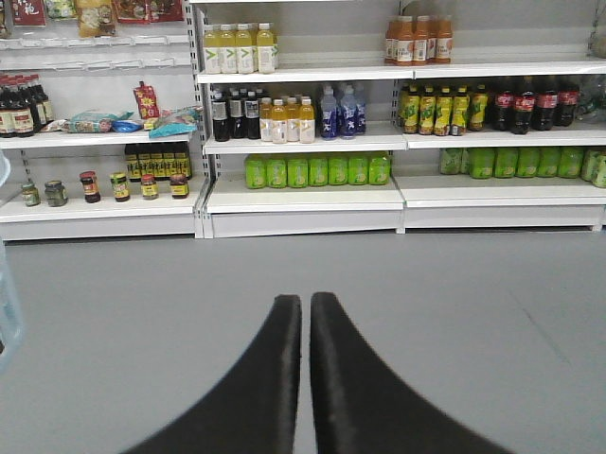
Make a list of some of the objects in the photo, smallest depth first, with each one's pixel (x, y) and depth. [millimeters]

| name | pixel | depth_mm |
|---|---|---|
| small glass jar | [88, 180] | 2108 |
| small glass jar | [55, 192] | 2110 |
| small glass jar | [118, 181] | 2118 |
| small glass jar | [30, 195] | 2137 |
| small glass jar | [178, 184] | 2142 |
| small glass jar | [149, 186] | 2149 |
| green soda can | [276, 165] | 2173 |
| green soda can | [255, 165] | 2182 |
| green soda can | [297, 170] | 2186 |
| teal snack bag | [380, 163] | 2191 |
| green soda can | [318, 164] | 2191 |
| green soda can | [338, 164] | 2191 |
| teal snack bag | [358, 163] | 2191 |
| red snack bag | [145, 95] | 2221 |
| green soda can | [528, 159] | 2228 |
| green soda can | [506, 158] | 2229 |
| green soda can | [549, 156] | 2236 |
| green soda can | [482, 160] | 2239 |
| green soda can | [570, 165] | 2245 |
| green soda can | [450, 163] | 2308 |

